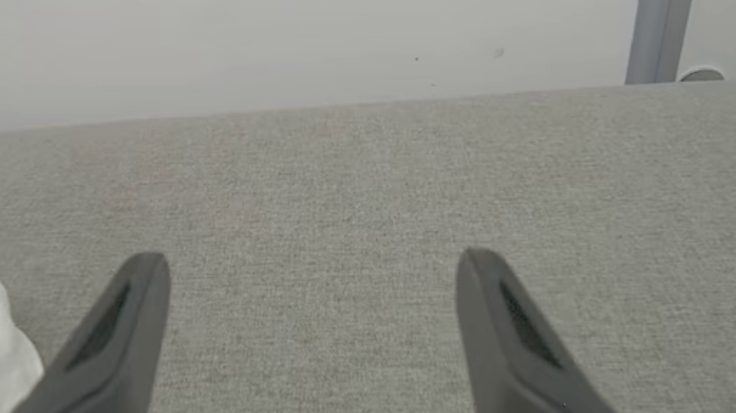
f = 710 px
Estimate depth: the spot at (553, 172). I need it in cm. 34.5 centimetres.
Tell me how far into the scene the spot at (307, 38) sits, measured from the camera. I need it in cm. 56.1 centimetres.
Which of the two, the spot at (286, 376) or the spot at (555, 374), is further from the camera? The spot at (286, 376).
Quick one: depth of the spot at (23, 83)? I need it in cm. 55.9 centimetres.
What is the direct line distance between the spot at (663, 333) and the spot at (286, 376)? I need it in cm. 13.1 centimetres.
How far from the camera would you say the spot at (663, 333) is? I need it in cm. 26.2 centimetres.
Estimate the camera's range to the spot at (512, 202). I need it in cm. 32.5 centimetres.
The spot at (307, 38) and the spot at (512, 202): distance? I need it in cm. 29.2 centimetres.
